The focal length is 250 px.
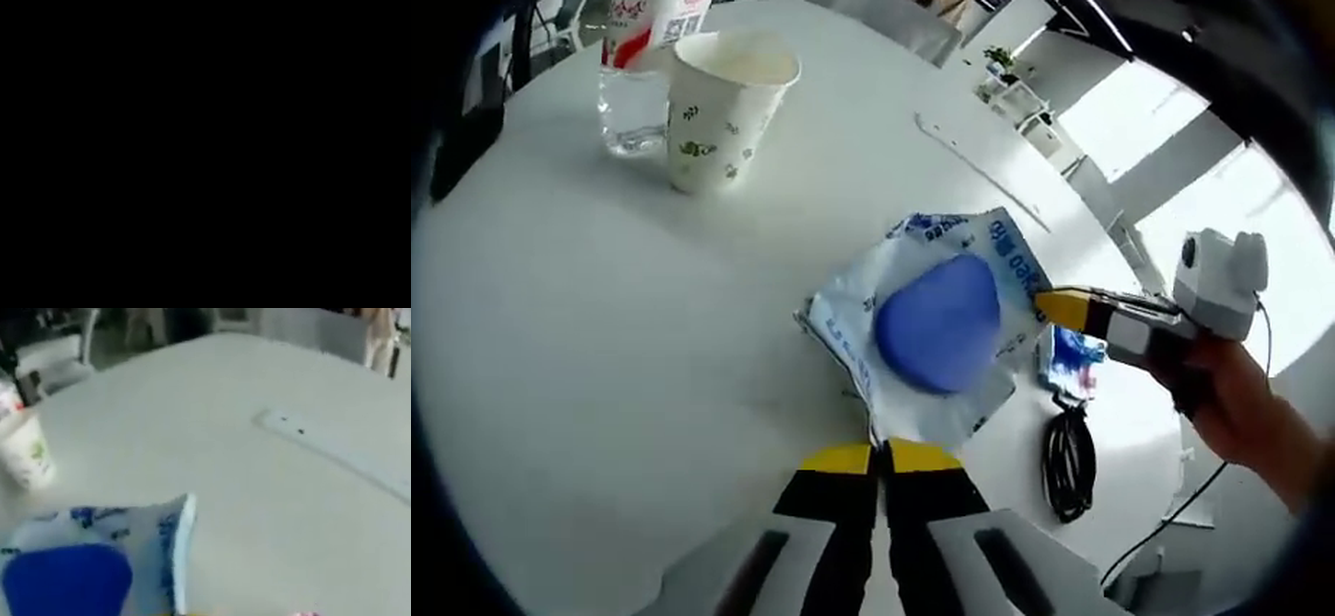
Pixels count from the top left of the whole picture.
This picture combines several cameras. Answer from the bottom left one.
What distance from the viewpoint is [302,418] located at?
336 millimetres

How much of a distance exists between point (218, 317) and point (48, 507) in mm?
2822

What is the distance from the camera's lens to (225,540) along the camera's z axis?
7.31 inches

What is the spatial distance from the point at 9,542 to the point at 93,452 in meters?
0.16

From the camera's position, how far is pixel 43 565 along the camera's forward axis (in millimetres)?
143

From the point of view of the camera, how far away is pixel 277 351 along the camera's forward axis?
2.150 feet

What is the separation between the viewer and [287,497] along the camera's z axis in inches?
8.65

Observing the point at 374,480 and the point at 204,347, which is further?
the point at 204,347

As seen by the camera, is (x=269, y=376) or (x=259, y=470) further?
(x=269, y=376)

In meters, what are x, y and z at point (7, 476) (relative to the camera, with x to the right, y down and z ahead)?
(-0.270, 0.008, 0.263)

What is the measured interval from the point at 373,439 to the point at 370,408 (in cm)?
13.4

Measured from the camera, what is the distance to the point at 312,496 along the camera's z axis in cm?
22.1

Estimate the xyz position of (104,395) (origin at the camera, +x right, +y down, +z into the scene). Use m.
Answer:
(-0.186, -0.135, 0.436)

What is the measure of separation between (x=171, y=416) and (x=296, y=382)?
27.2cm

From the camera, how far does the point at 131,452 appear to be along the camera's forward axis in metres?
0.28

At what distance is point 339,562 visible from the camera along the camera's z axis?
0.17 meters

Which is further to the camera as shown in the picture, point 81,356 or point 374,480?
point 81,356

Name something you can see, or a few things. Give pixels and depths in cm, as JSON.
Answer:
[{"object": "long flat strip", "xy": [351, 464], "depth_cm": 25.8}]
